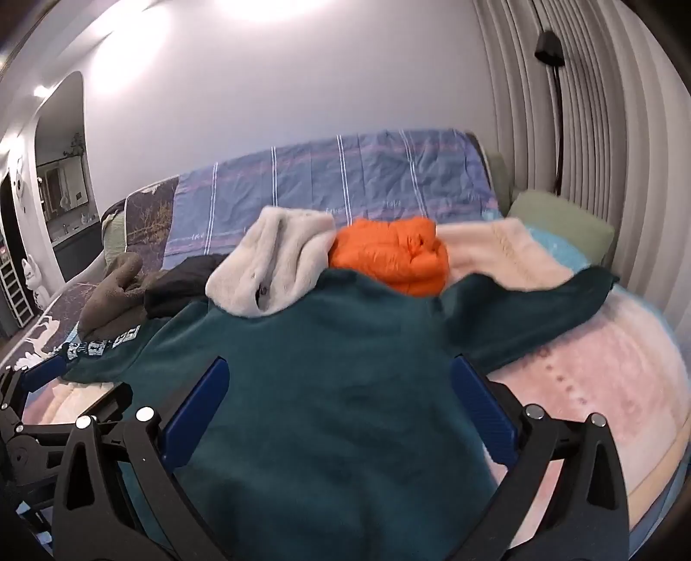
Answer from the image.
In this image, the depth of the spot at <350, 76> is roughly 1.076 m.
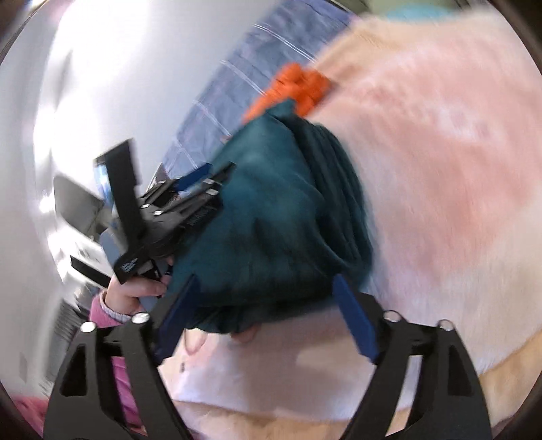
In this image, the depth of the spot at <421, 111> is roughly 0.127 m.
